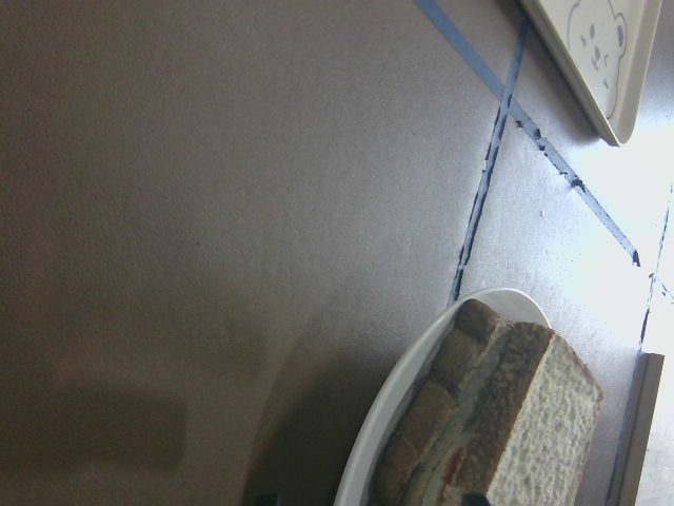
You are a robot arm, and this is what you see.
distance camera point (357, 315)
Use millimetres. Number only. Answer: 216
At what distance from the camera does point (310, 325) appear (millimetres)? Number only. Answer: 197
Is point (600, 357) farther from the camera than point (371, 390)? True or false? Answer: True
how far point (357, 315) from point (310, 325)
Use millimetres. Number only. Answer: 27
Point (397, 67) is how far from the camera (millimetres)? Number only. Answer: 216
Point (628, 346) — depth (millimetres)? Number only. Answer: 504
Find the distance between point (347, 74) and the camera. Use millimetres. Number only. Answer: 196
